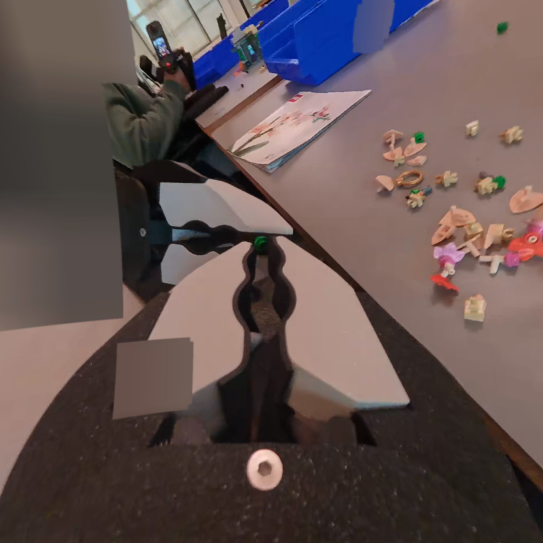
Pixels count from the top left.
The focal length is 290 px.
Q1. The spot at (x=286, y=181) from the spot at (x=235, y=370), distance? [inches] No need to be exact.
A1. 12 inches

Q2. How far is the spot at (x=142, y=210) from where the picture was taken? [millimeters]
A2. 188 millimeters

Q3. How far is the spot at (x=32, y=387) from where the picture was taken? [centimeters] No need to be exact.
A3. 12 centimeters

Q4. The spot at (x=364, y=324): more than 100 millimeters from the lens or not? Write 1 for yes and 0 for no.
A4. 0

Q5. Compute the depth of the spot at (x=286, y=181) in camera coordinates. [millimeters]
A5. 351 millimeters

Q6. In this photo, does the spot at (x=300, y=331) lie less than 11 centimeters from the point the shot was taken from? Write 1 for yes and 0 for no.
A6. 1

